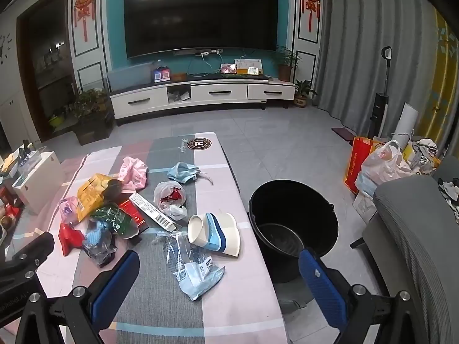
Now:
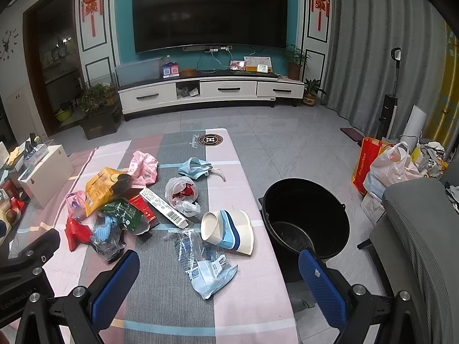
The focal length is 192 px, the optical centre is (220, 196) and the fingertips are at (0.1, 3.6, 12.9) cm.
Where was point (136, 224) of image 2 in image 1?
[126, 228]
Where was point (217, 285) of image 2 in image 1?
[204, 287]
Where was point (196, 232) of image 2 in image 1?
[183, 235]
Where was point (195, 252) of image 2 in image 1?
[183, 255]
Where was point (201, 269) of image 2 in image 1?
[188, 271]
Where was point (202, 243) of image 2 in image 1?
[189, 246]
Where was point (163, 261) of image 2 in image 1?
[152, 265]
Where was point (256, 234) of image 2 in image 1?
[243, 236]
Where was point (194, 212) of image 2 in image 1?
[182, 215]
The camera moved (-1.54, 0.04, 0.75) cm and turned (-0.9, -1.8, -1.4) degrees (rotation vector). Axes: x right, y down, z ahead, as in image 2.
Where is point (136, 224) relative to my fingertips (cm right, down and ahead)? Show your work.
Match in image 1: (126, 228)
Lens distortion: too large to triangulate
Estimated depth ≈ 31.6 cm
Right of the camera ≈ -15.0 cm
Down from the camera ≈ 5.0 cm
From the fingertips = (right, down, depth) - fingertips = (-15.0, 5.0, 31.6) - (0.1, 3.6, 12.9) = (-15.1, 1.4, 18.7) cm
Between the fingers? no
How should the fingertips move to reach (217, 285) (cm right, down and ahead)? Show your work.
Match in image 1: (204, 287)
Lens distortion: small
With the camera's turn undone = (204, 287) rotated by (0.9, 1.8, 1.4) degrees = (208, 283)
Parallax in x = 208 - 217 = -9 px, too small to triangulate
Estimated depth ≈ 28.5 cm
Right of the camera ≈ -0.6 cm
Down from the camera ≈ 14.5 cm
From the fingertips = (right, down, depth) - fingertips = (-0.6, 14.5, 28.5) - (0.1, 3.6, 12.9) = (-0.7, 10.9, 15.6) cm
Between the fingers? no
